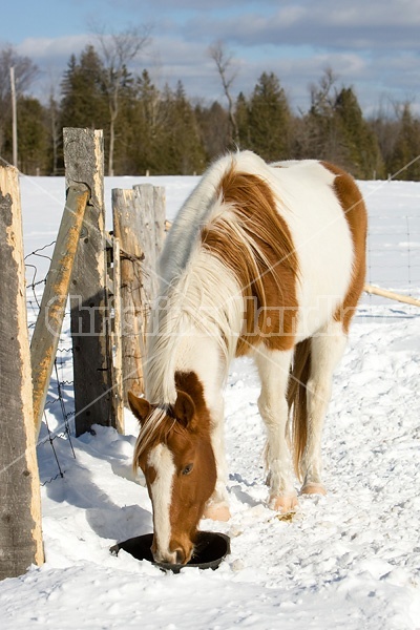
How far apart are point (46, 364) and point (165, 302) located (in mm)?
625

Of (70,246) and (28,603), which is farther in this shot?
(70,246)

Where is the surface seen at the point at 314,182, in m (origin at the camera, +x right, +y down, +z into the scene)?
(0.68, -0.87, 4.61)

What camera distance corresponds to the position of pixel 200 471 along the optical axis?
3053 mm

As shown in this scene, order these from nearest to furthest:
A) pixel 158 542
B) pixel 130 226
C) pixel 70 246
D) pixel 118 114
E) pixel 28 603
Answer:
1. pixel 28 603
2. pixel 158 542
3. pixel 70 246
4. pixel 130 226
5. pixel 118 114

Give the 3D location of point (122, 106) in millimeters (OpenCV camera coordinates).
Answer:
(-6373, -15150, 51188)

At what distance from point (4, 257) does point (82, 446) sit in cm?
239

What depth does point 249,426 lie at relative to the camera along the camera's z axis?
18.0 feet

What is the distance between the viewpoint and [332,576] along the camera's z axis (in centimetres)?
289

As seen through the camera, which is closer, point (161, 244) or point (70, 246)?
point (70, 246)

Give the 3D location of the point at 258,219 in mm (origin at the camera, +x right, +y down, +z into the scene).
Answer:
(251, -489, 3621)

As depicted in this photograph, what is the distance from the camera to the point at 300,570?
306 cm

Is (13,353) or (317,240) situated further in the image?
(317,240)

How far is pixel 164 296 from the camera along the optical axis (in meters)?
3.38

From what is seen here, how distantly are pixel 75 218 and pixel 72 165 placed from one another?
2.92 ft

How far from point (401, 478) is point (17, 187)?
115 inches

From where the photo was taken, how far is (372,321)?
8.41m

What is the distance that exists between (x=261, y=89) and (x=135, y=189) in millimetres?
49567

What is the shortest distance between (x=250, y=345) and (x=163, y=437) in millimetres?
934

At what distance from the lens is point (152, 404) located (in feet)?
10.1

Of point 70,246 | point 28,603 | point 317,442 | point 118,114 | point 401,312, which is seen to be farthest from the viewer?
point 118,114

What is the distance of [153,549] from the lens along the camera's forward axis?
2895 mm

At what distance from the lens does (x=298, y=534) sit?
3.52m
